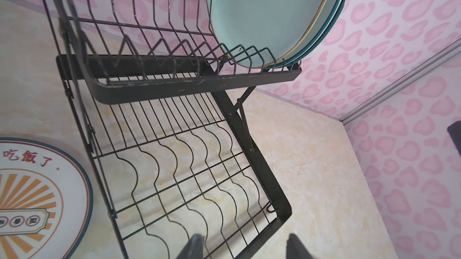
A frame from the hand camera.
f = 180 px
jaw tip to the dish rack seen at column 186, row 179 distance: 0.28 metres
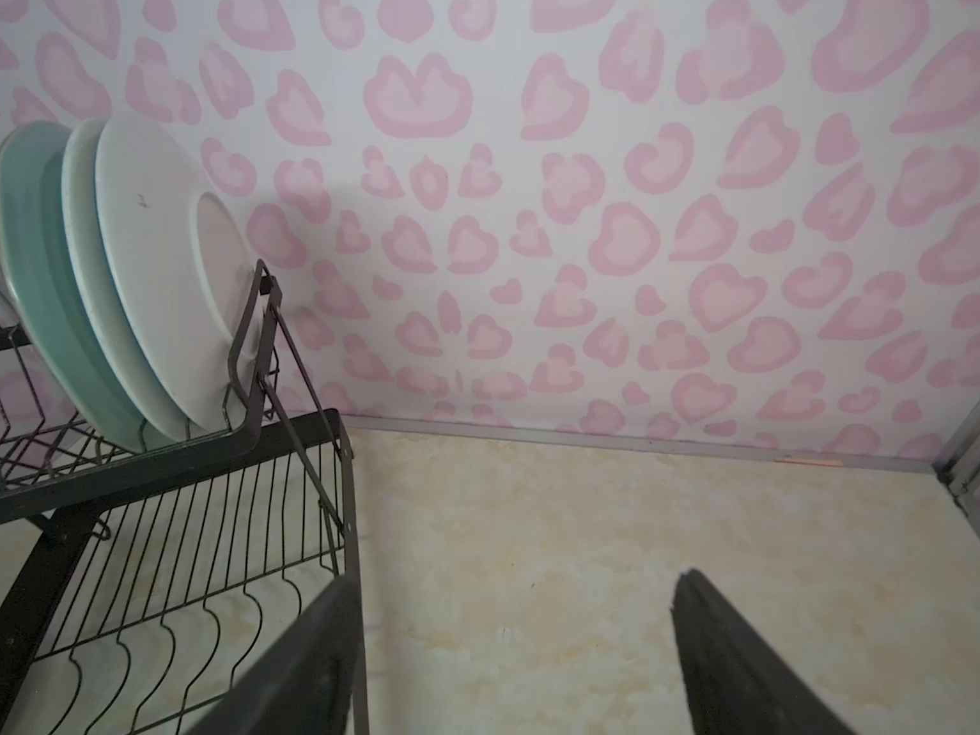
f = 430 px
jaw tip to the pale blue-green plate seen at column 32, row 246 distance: 0.27 metres
